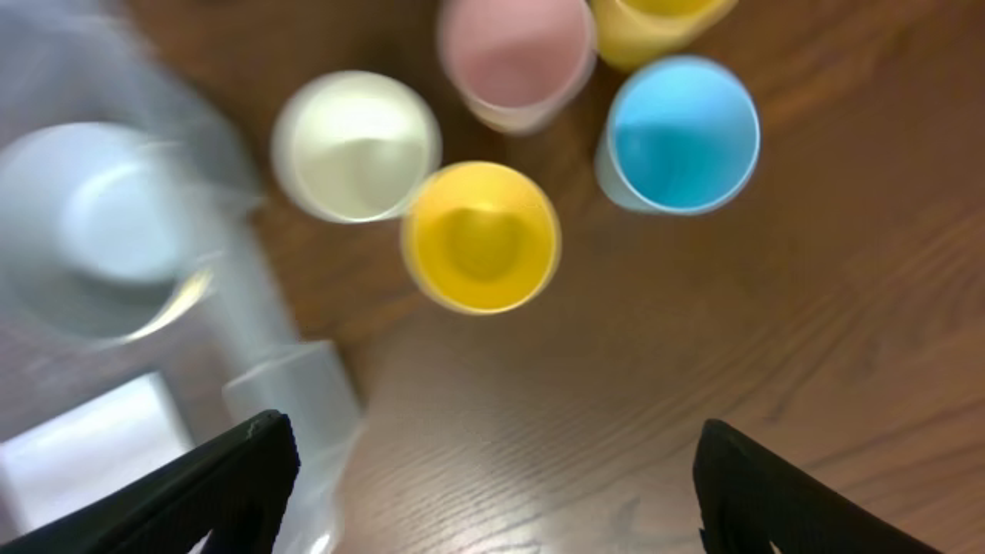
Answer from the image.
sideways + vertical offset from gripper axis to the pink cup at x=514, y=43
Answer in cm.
1.5cm to the right, then 7.4cm up
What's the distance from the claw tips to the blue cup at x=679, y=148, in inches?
approximately 10.9in
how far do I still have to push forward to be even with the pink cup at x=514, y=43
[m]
approximately 0.281m
